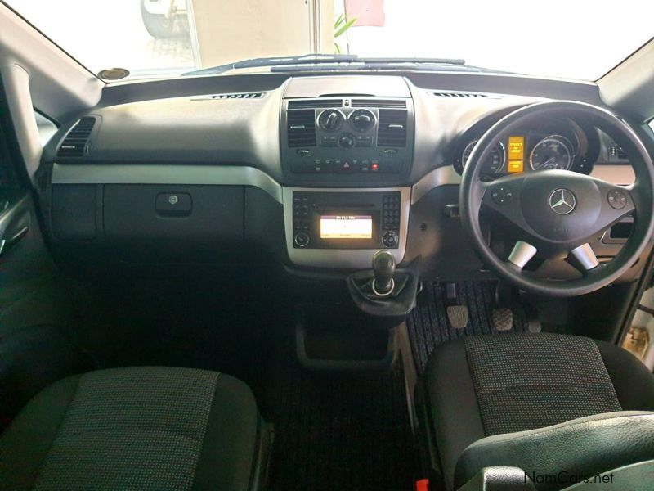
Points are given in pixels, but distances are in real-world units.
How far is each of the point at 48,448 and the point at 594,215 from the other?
51.8 inches

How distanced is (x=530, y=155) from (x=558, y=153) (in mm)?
90

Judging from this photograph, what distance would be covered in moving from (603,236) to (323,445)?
3.52 feet

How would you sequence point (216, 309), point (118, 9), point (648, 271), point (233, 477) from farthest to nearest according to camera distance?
point (118, 9)
point (216, 309)
point (648, 271)
point (233, 477)

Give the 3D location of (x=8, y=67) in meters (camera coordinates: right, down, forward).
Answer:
(-0.86, -0.48, 1.35)

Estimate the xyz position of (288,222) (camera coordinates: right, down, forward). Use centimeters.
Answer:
(-11, -7, 141)

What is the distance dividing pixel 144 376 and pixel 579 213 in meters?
1.10

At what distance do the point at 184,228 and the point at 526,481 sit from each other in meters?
1.17

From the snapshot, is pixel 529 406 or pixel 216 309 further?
pixel 216 309

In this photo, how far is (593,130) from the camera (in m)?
1.35

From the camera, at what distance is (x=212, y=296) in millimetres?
1795

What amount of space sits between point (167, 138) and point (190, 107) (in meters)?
0.15

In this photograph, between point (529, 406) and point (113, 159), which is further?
point (113, 159)

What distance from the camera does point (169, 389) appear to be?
116 centimetres

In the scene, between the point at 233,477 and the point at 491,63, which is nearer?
the point at 233,477

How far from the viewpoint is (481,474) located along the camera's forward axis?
68 cm

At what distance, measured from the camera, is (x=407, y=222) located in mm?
1415

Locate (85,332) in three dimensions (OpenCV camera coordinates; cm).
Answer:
(-85, 31, 176)

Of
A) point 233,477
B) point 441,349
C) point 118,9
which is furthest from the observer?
point 118,9

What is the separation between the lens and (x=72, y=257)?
1.60 meters

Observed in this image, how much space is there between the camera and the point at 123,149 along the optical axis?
4.82ft

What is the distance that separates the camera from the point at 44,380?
4.96ft

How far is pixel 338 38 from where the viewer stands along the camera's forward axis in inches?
105
